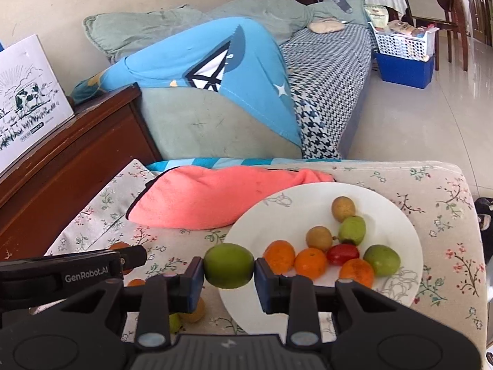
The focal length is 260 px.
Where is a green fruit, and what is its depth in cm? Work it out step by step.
Pixel: (228, 263)
Opposite edges: (228, 243), (228, 288)
Span in pixels = 288 - 243 = 45 px
True span: about 2.4 cm
Depth = focal length * true span / span in pixels = 260 * 2.4 / 45 = 13.9 cm
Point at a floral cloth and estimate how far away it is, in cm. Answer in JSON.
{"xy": [431, 192], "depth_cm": 25.4}
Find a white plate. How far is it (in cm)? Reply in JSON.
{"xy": [288, 214], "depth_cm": 30.0}
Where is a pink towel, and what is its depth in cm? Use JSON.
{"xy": [187, 196], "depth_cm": 36.5}
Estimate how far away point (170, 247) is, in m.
0.333
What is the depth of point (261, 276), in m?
0.112
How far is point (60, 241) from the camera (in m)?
0.378
